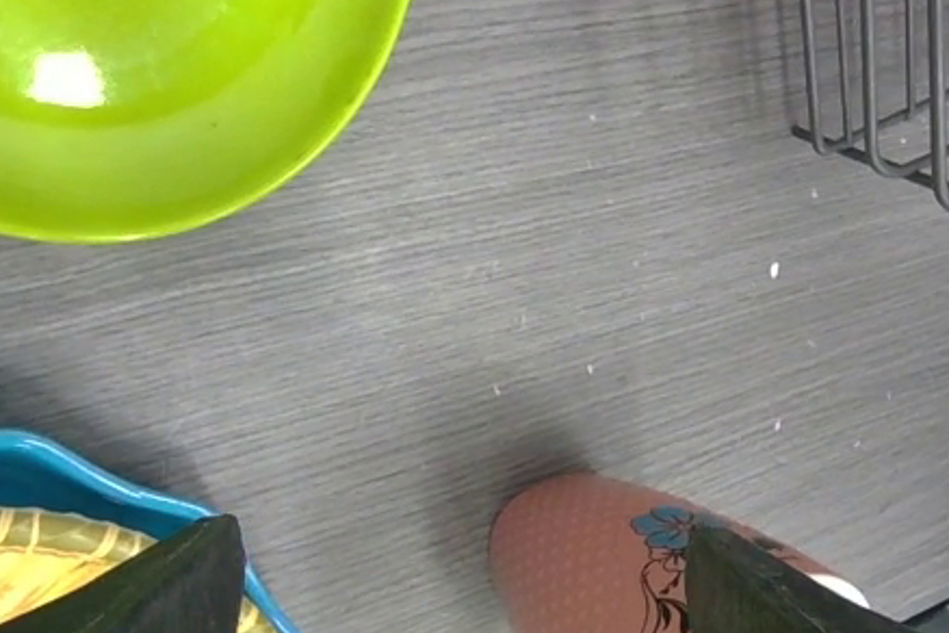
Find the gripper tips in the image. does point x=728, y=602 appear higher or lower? Lower
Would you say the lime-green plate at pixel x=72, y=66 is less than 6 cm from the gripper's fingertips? No
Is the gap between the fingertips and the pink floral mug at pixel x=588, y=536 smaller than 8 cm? No
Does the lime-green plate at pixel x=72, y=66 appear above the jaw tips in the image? Yes
